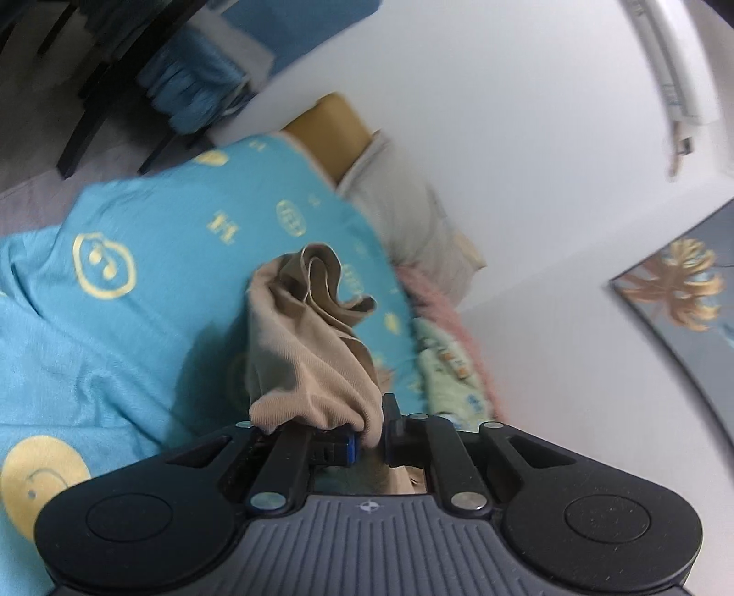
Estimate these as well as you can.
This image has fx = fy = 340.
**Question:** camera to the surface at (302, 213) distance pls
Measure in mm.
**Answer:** approximately 702 mm

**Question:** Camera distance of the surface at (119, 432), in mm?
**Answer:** approximately 185 mm

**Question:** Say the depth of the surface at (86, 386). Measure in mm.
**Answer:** approximately 178 mm

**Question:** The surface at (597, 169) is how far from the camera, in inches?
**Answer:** approximately 45.7 in

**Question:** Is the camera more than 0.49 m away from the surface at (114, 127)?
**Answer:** yes

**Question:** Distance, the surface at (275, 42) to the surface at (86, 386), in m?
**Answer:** approximately 1.236 m

